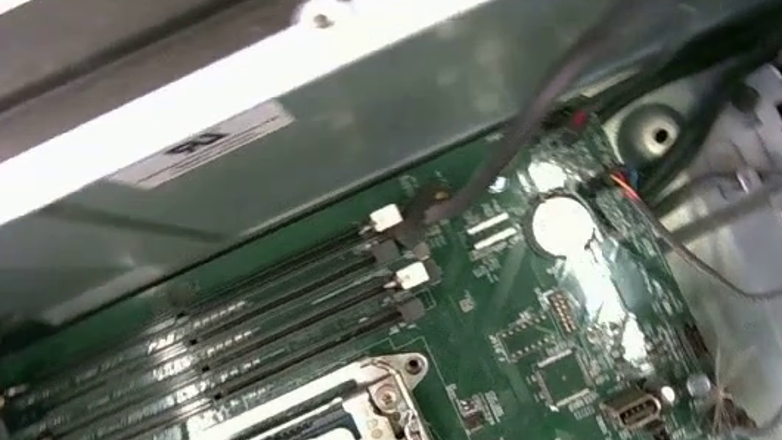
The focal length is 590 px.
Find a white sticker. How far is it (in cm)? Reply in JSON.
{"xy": [236, 132], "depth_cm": 9.9}
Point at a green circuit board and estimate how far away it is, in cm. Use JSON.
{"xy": [531, 335], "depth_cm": 20.4}
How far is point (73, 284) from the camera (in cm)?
16.6
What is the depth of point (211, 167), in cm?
11.1
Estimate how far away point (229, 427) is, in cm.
20.1
